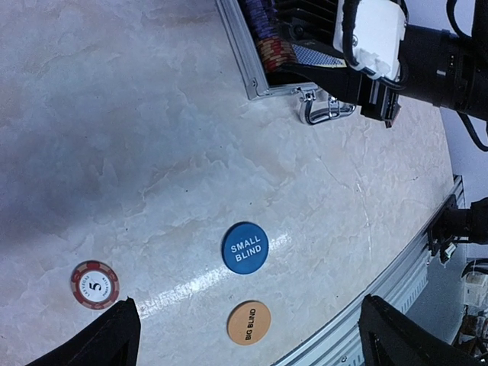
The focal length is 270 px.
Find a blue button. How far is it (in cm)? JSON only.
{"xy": [245, 247], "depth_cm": 24.3}
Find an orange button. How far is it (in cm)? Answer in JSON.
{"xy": [248, 322], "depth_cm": 24.2}
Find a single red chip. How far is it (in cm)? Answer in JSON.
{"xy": [94, 284], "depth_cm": 17.9}
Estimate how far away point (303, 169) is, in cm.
28.7
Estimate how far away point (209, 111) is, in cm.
23.7
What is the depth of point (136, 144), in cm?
20.4
